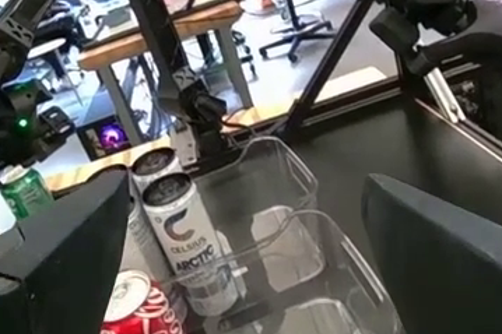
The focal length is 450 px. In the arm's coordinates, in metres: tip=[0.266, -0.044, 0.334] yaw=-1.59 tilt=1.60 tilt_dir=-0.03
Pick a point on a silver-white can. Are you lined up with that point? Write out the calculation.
Silver-white can: pixel (171, 197)
Spot straight below the gripper: below the picture
Offset right in the picture ≈ -0.100 m
Offset up in the picture ≈ 0.301 m
Picture right, in the arm's axes = (cos(yaw), sin(yaw)) = (cos(-1.59), sin(-1.59)) = (-0.019, -1.000)
Picture up, in the arm's axes = (-sin(yaw), cos(yaw)) = (1.000, -0.019)
Move = offset right × picture right + offset up × picture up = -0.100 × (-0.019, -1.000) + 0.301 × (1.000, -0.019) = (0.303, 0.094) m
Goal = tip + move = (0.266, -0.044) + (0.303, 0.094) = (0.569, 0.050) m
Distance to move = √(0.303² + 0.094²) = 0.317 m
Lined up (within 0.02 m)? 0.317 ≥ 0.02, so no
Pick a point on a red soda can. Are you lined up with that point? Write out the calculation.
Red soda can: pixel (140, 316)
Spot straight below the gripper: below the picture
Offset right in the picture ≈ -0.135 m
Offset up in the picture ≈ 0.200 m
Picture right, in the arm's axes = (cos(yaw), sin(yaw)) = (cos(-1.59), sin(-1.59)) = (-0.019, -1.000)
Picture up, in the arm's axes = (-sin(yaw), cos(yaw)) = (1.000, -0.019)
Move = offset right × picture right + offset up × picture up = -0.135 × (-0.019, -1.000) + 0.200 × (1.000, -0.019) = (0.203, 0.131) m
Goal = tip + move = (0.266, -0.044) + (0.203, 0.131) = (0.469, 0.087) m
Distance to move = √(0.203² + 0.131²) = 0.242 m
Lined up (within 0.02 m)? 0.242 ≥ 0.02, so no
